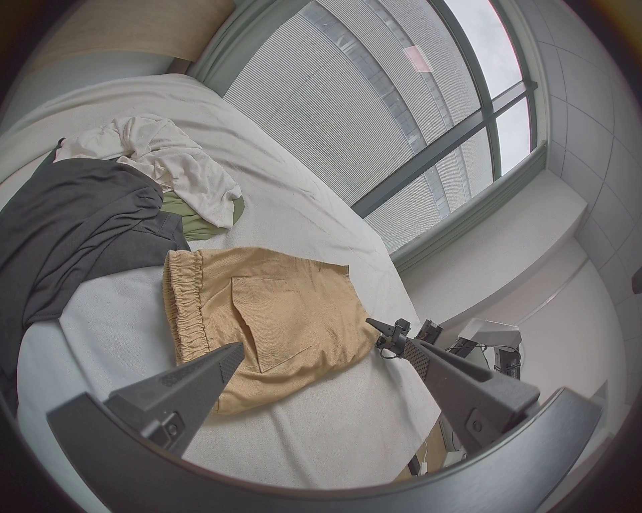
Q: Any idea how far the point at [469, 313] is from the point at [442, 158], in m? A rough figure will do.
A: 1.66 m
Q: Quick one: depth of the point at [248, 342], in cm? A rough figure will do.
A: 17 cm
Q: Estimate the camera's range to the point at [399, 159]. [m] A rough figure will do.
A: 1.27 m
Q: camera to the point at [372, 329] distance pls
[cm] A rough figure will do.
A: 44 cm
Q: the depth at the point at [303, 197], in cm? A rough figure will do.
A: 65 cm
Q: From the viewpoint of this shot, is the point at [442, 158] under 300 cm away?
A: Yes
